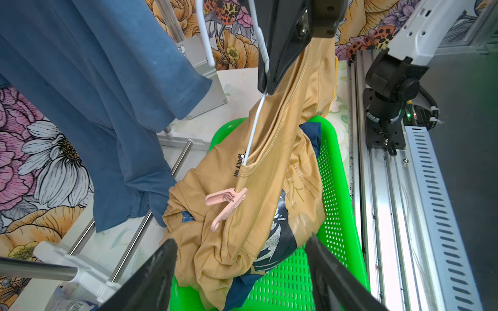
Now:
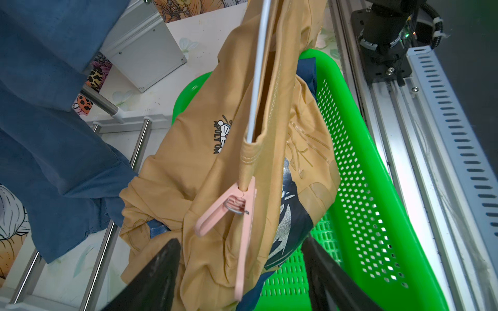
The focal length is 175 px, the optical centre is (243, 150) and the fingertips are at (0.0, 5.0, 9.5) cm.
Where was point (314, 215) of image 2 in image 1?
[298, 238]
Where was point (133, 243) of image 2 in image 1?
[170, 224]
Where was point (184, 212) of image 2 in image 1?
[206, 210]
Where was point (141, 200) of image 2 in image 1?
[181, 196]
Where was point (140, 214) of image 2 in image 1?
[179, 205]
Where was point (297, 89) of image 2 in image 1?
[302, 143]
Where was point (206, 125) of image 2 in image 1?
[233, 155]
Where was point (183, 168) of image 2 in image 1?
[211, 181]
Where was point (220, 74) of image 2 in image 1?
[248, 124]
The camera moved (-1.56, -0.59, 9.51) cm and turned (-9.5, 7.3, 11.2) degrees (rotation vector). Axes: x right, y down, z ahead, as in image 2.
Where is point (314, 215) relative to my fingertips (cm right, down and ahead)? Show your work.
Match in image 1: (298, 238)
Lens distortion: small
With the camera's turn undone = (298, 238) rotated by (9.5, -7.3, -11.2) degrees = (284, 193)
Parallax in x = 284 - 314 = -30 px
Pixels from centre = 284 - 243 = 41 px
Depth = (focal length · move right - pixels from centre · move ahead) / parallax = (175 · (-1.56) - 41 · 9.51) / (-30) = (-273 - 389.91) / (-30) = -662.91 / (-30) = 22.1 cm
Right of the camera ≈ 9.0 cm
Down from the camera ≈ 7.7 cm
From the fingertips = (right, down, depth) - fingertips = (9.0, 7.7, 22.1) - (0.0, 5.0, 9.5) = (9.0, 2.7, 12.6) cm
Between the fingers? no
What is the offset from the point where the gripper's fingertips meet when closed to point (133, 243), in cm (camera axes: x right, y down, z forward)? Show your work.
Match in image 1: (170, 224)
Lens distortion: small
With the camera's turn undone = (170, 224) rotated by (9.5, -7.3, -11.2) degrees = (161, 210)
Parallax in y = 210 - 243 = -33 px
Pixels from centre = 210 - 150 = 60 px
Depth = (focal length · move down - pixels from centre · move ahead) / parallax = (175 · (-0.59) - 60 · 9.51) / (-33) = (-103.25 - 570.6) / (-33) = -673.85 / (-33) = 20.4 cm
Right of the camera ≈ -12.8 cm
Down from the camera ≈ 10.2 cm
From the fingertips = (right, down, depth) - fingertips = (-12.8, 10.2, 20.4) - (0.0, 5.0, 9.5) = (-12.8, 5.2, 10.9) cm
Between the fingers? no
